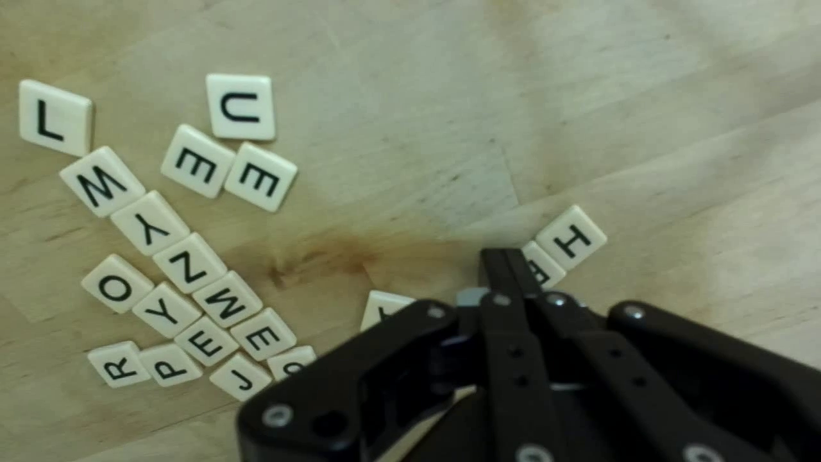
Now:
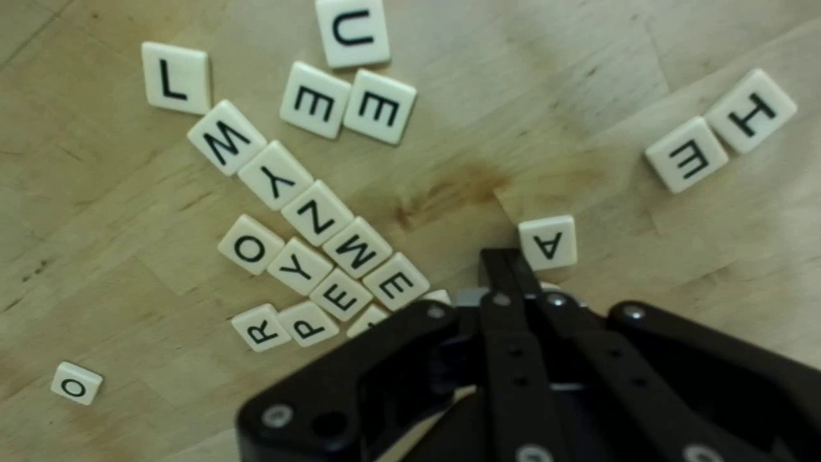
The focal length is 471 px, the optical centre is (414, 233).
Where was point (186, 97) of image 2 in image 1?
[62, 139]
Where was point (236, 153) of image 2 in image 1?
[110, 197]
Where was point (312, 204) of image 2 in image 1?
[185, 255]
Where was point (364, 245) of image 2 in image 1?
[234, 298]
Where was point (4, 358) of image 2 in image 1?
out of view
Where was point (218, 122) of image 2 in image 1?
[94, 166]
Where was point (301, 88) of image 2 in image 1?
[185, 150]
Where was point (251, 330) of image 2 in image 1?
[108, 365]
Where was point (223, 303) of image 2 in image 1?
[81, 335]
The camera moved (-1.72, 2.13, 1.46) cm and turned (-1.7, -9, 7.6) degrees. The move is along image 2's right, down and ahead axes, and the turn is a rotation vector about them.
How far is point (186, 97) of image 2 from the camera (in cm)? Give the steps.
Match in image 1: (62, 139)
Lens distortion: small
Corrected for the turn = (62, 139) rotated by (1.7, 9, -7.6) degrees = (156, 173)
Parallax in y = 173 - 97 = 76 px
Pixels from centre = 173 - 233 = -60 px
Depth = (focal length * move down - pixels from centre * move ahead) / parallax = (471 * 2.13 - (-60) * 1.46) / 76 = (1003.23 - (-87.6)) / 76 = 1090.83 / 76 = 14.4 cm
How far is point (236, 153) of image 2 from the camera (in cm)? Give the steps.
Match in image 1: (110, 197)
Lens distortion: small
Corrected for the turn = (110, 197) rotated by (1.7, 9, -7.6) degrees = (203, 219)
Parallax in y = 219 - 153 = 66 px
Pixels from centre = 219 - 233 = -14 px
Depth = (focal length * move down - pixels from centre * move ahead) / parallax = (471 * 2.13 - (-14) * 1.46) / 66 = (1003.23 - (-20.44)) / 66 = 1023.67 / 66 = 15.5 cm
